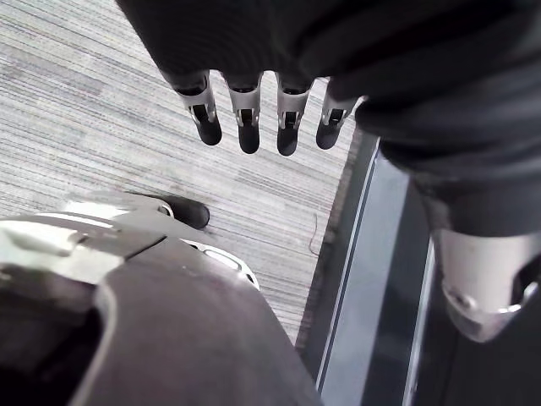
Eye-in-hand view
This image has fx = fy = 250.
| depth at the striped floor @ <76, 109> | 514 mm. |
| the point at <328, 370> ↔ the striped floor @ <76, 109> distance | 713 mm. |
| the point at <180, 119> distance to camera | 570 mm. |
| depth reading for the point at <207, 369> | 77 mm. |
